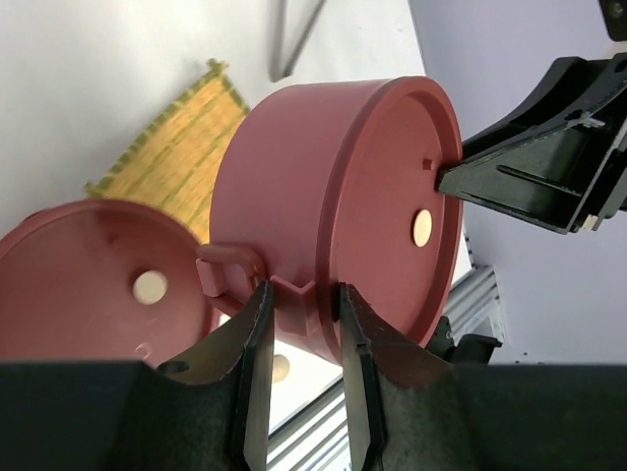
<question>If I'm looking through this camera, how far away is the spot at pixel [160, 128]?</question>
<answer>42.4 cm</answer>
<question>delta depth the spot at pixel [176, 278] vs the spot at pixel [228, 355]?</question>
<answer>20.1 cm</answer>
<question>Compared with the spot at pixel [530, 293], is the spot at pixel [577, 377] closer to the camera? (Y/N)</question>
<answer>Y</answer>
